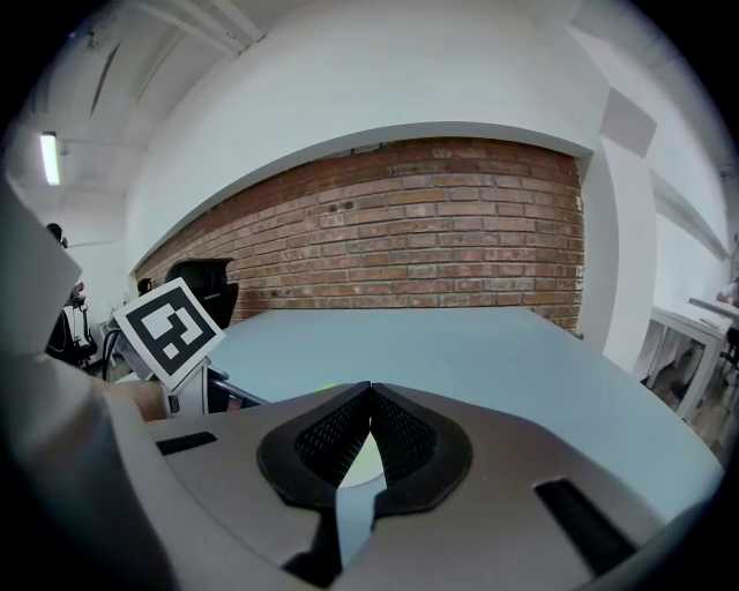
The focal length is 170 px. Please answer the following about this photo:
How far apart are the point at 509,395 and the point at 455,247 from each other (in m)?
0.524

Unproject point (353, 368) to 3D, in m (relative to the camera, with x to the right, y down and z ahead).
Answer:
(-0.033, 0.144, 0.327)

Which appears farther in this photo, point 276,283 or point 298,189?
point 276,283

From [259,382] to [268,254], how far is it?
2.285ft

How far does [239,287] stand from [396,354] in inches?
39.16

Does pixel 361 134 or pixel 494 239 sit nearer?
pixel 361 134

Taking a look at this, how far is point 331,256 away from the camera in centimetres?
71.3

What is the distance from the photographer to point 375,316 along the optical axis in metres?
0.622

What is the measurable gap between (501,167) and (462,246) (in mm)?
361

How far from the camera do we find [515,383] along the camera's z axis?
220 mm

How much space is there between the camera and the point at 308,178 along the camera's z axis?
660 millimetres

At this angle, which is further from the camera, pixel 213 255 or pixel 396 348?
pixel 213 255

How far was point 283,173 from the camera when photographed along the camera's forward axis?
678 mm

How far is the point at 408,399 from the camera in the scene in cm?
8.4

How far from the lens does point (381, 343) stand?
0.424 metres

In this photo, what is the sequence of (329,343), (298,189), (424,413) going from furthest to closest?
(298,189) → (329,343) → (424,413)

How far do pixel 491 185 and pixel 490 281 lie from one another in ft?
1.199

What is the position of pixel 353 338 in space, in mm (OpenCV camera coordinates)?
(-46, 116, 460)

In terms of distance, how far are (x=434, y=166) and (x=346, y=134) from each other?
13.26 inches

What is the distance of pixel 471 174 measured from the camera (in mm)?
519

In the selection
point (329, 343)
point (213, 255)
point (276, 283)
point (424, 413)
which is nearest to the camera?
point (424, 413)

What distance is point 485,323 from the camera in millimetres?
463

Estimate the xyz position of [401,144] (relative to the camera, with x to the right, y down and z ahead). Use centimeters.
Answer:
(11.8, -58.9, 54.9)
